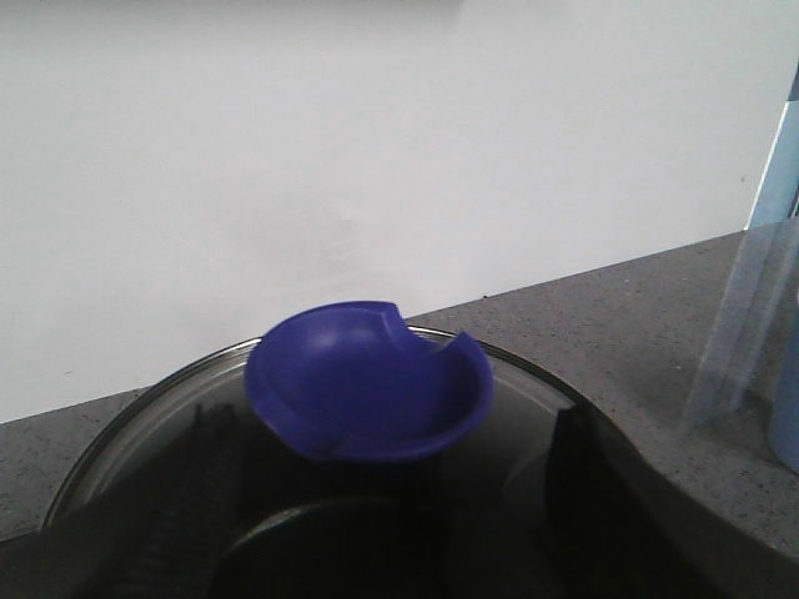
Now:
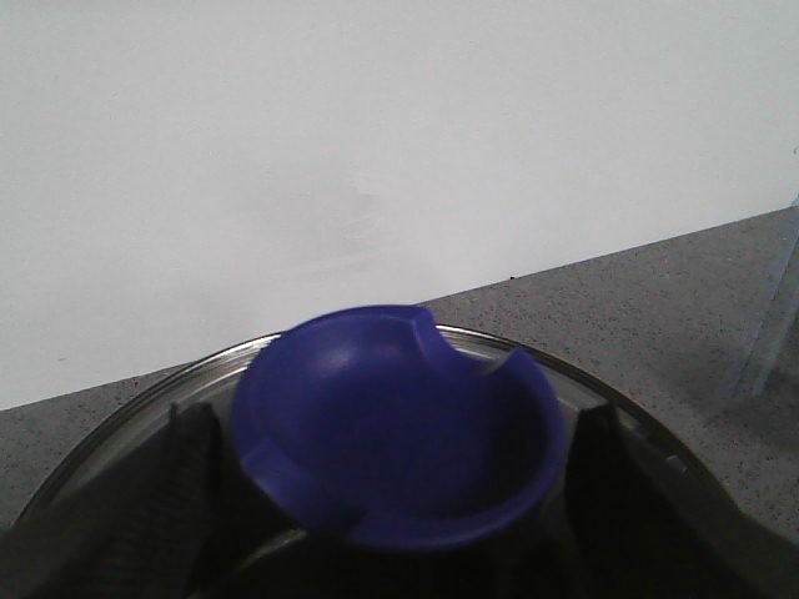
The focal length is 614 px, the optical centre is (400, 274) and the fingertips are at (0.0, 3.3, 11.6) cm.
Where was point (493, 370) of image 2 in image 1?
[443, 347]
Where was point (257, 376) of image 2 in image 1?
[263, 352]
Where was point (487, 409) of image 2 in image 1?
[439, 375]
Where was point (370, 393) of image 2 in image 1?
[349, 367]
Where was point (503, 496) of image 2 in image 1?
[447, 431]
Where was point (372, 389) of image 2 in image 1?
[351, 365]
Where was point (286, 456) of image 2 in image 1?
[287, 403]
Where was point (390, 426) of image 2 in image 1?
[365, 390]
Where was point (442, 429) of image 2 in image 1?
[404, 391]
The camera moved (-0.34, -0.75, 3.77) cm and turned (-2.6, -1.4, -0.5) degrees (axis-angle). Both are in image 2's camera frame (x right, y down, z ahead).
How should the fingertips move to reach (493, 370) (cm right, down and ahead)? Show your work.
In image 1: (443, 347)
Lens distortion: small
Without the rotation = (443, 347) rotated by (2.6, 1.4, 0.5) degrees = (457, 319)
Parallax in y = 319 − 370 = -51 px
Pixels from centre = 319 − 274 = 45 px
Depth = (focal length × move down − pixels from centre × move ahead) / parallax = (614 × (-0.75) − 45 × 3.77) / (-51) = (-460.5 − 169.65) / (-51) = -630.15 / (-51) = 12.4 cm
Right of the camera = (x − centre x) × depth / focal length = (493 − 400) × 12.4 / 614 = 1.9 cm
Down from the camera = (y − centre y) × depth / focal length = (370 − 274) × 12.4 / 614 = 1.9 cm
Offset = (right, down, depth) − fingertips = (1.9, 1.9, 12.4) − (0.0, 3.3, 11.6) = (1.9, -1.4, 0.8) cm
Between the fingers? maybe
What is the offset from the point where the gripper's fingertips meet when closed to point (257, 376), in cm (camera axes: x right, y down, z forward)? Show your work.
In image 1: (263, 352)
Lens distortion: small
Without the rotation = (263, 352) rotated by (2.6, 1.4, 0.5) degrees = (279, 322)
Parallax in y = 322 − 376 = -54 px
Pixels from centre = 322 − 274 = 48 px
Depth = (focal length × move down − pixels from centre × move ahead) / parallax = (614 × (-0.75) − 48 × 3.77) / (-54) = (-460.5 − 180.96) / (-54) = -641.46 / (-54) = 11.9 cm
Right of the camera = (x − centre x) × depth / focal length = (257 − 400) × 11.9 / 614 = -2.8 cm
Down from the camera = (y − centre y) × depth / focal length = (376 − 274) × 11.9 / 614 = 2.0 cm
Offset = (right, down, depth) − fingertips = (-2.8, 2.0, 11.9) − (0.0, 3.3, 11.6) = (-2.8, -1.3, 0.3) cm
Between the fingers? maybe
